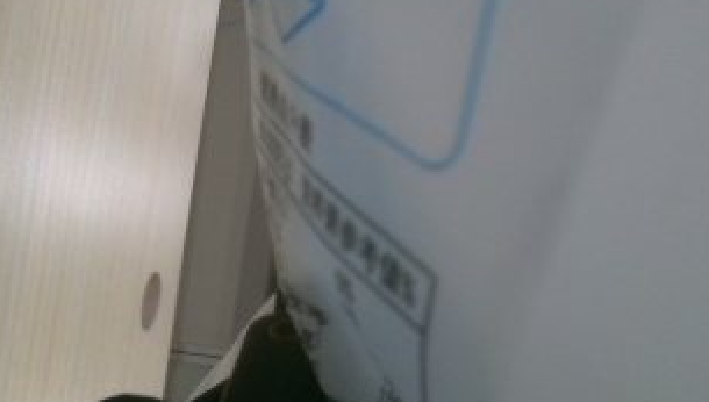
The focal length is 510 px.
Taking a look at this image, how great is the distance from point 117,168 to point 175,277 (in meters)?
0.197

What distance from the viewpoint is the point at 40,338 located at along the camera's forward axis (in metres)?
0.231

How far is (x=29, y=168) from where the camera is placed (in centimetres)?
20.7

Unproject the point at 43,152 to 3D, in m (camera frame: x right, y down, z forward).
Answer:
(-0.141, -0.022, 0.217)

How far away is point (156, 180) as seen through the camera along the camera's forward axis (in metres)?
0.384

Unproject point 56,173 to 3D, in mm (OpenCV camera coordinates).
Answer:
(-143, -13, 231)

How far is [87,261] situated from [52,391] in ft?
0.232

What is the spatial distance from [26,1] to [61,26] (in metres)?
0.028

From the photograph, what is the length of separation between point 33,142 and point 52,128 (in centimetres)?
1.7

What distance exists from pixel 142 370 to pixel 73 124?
24.3 centimetres

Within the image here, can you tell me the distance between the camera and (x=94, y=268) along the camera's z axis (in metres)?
0.285

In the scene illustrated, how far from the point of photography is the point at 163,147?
0.391m

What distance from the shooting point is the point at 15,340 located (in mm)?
209

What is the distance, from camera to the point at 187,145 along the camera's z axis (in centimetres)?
45.8

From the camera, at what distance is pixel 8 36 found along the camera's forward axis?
0.602ft

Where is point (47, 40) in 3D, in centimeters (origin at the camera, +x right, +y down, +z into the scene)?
(-13.4, -7.0, 21.1)

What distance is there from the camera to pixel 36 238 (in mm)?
219
